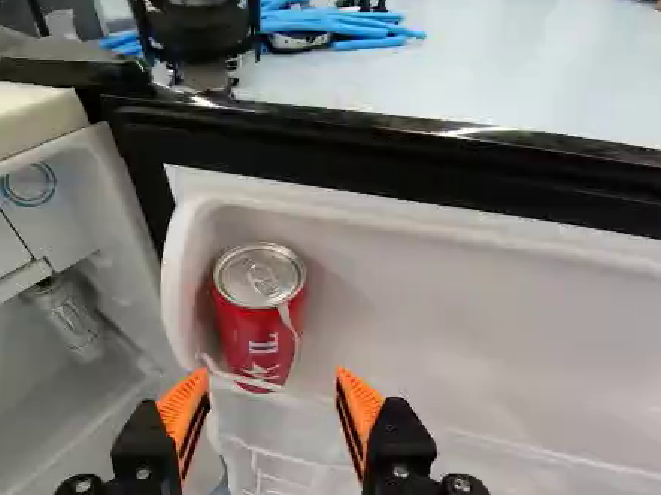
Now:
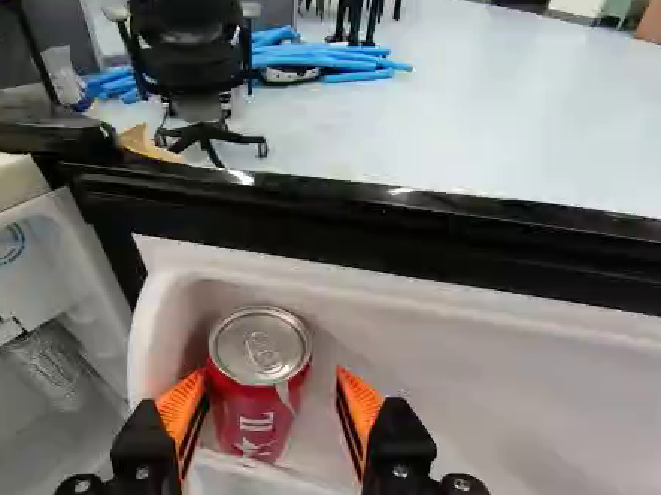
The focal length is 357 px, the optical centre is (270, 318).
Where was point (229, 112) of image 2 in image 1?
[235, 80]
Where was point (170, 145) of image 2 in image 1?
hidden
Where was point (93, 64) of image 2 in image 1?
[96, 29]
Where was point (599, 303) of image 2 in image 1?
[579, 222]
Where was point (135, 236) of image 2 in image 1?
[166, 167]
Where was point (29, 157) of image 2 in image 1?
[72, 91]
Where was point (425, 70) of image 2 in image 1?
[439, 38]
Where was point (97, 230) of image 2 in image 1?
[129, 167]
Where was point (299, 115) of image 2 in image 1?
[307, 84]
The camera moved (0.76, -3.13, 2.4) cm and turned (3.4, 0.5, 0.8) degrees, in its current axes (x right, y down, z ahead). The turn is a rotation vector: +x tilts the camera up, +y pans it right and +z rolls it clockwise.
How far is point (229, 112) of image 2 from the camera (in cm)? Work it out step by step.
In image 1: (235, 80)
Lens distortion: small
With the camera's turn undone = (235, 80) rotated by (-3.4, -0.5, -0.8) degrees = (230, 110)
Shift in y = 110 - 112 = -2 px, too small to triangulate
Depth ≈ 232.3 cm
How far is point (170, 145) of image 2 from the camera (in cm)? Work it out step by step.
In image 1: hidden, so can't triangulate
Depth ≈ 194.1 cm
